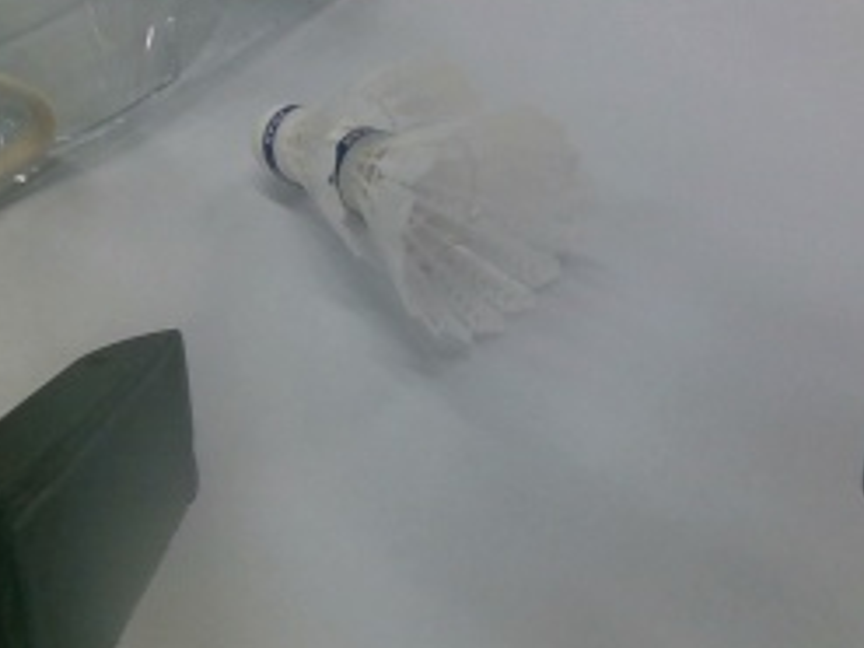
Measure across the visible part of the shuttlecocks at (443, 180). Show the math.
Physical size ≈ 7.9 cm
Edge pixels: (353, 86), (544, 287)
Size in pixels = √((544 − 353)² + (287 − 86)²) = 277 px
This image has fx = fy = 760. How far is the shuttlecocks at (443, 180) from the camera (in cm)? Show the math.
Distance = focal length × physical size / size in pixels = 760 × 7.9 / 277 = 21.7 cm
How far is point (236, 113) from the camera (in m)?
0.293
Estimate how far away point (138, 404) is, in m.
0.080
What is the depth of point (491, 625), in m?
0.164
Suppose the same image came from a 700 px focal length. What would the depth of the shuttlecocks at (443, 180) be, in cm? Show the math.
Distance = focal length × physical size / size in pixels = 700 × 7.9 / 277 = 20.0 cm
